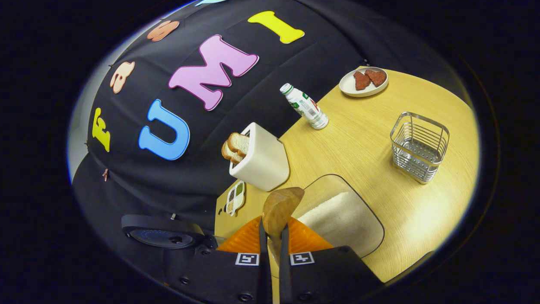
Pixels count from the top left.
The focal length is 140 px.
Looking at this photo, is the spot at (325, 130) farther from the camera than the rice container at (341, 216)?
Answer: yes
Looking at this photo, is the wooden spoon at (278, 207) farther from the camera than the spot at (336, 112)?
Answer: no
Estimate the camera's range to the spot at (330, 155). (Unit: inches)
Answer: 14.4 inches
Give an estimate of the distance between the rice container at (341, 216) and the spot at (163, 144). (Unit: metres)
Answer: 0.817 metres
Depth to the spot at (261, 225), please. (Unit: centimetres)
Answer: 10.8 centimetres
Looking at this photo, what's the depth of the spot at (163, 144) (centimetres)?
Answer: 57.5 centimetres
